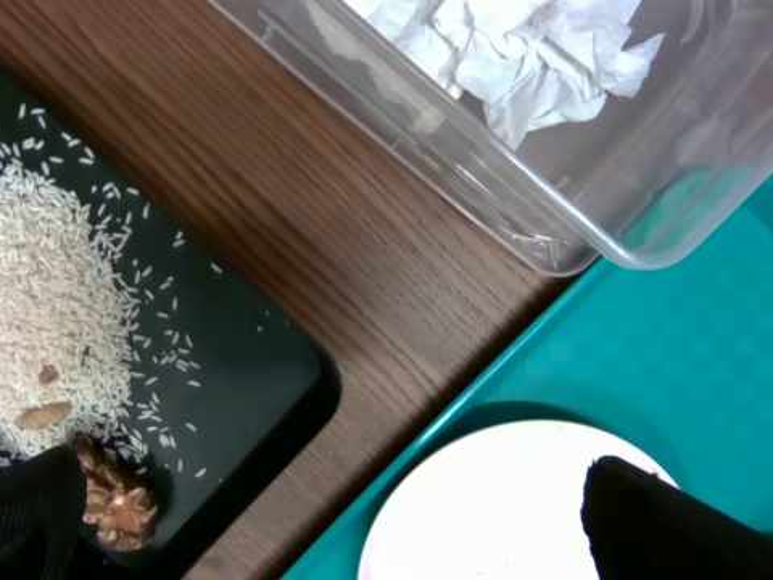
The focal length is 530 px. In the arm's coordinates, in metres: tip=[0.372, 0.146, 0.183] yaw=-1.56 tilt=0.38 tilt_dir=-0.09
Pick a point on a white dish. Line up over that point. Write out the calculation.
White dish: at (480, 516)
Going straight down, the gripper lands at: (321, 326)
Gap right in the image: about 0.091 m
Gap up in the image: about -0.106 m
Image right, in the arm's axes = (cos(yaw), sin(yaw)) = (cos(-1.56), sin(-1.56)) = (0.011, -1.000)
Image up, in the arm's axes = (-sin(yaw), cos(yaw)) = (1.000, 0.011)
Move = gap right * image right + gap up * image up = 0.091 * (0.011, -1.000) + (-0.106) * (1.000, 0.011) = (-0.105, -0.092) m
Goal = tip + move = (0.372, 0.146) + (-0.105, -0.092) = (0.267, 0.054) m
Length of the move = sqrt((-0.105)^2 + (-0.092)^2) = 0.140 m
Lined up to begin with (within 0.02 m)? 0.140 >= 0.02, so no
